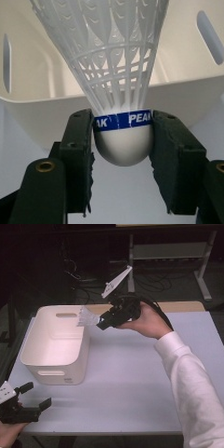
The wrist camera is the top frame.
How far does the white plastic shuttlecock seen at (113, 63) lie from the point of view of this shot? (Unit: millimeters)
Around 84 millimeters.
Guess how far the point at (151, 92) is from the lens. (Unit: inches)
About 8.8 inches.
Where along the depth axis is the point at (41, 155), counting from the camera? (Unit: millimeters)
It's about 324 millimeters away.
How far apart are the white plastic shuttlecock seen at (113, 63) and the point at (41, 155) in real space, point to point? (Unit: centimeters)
Estimated: 27.1 centimeters.
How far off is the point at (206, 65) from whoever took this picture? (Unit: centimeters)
It's about 32.7 centimeters away.
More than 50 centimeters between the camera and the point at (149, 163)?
No
